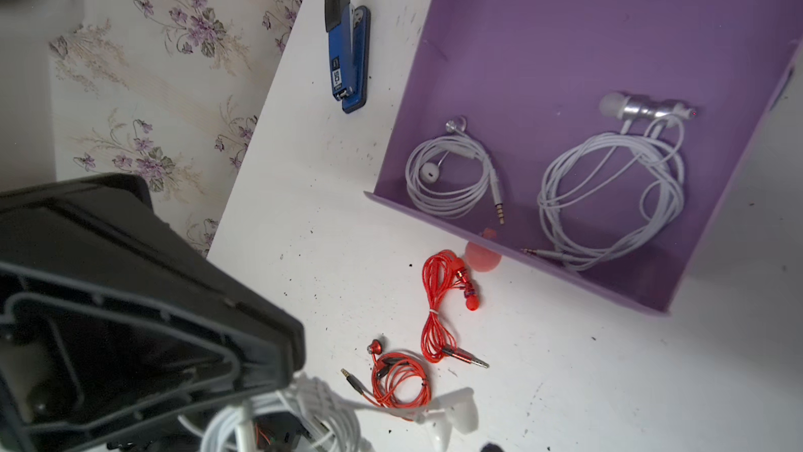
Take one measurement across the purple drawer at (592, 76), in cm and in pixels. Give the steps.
Actual span ≈ 20.3 cm
Endpoints: (429, 9), (750, 142)
Span in the image = √((750 - 429)² + (142 - 9)²) = 347 px
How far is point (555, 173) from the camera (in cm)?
22.3
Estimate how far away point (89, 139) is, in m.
0.50
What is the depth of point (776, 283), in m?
0.20
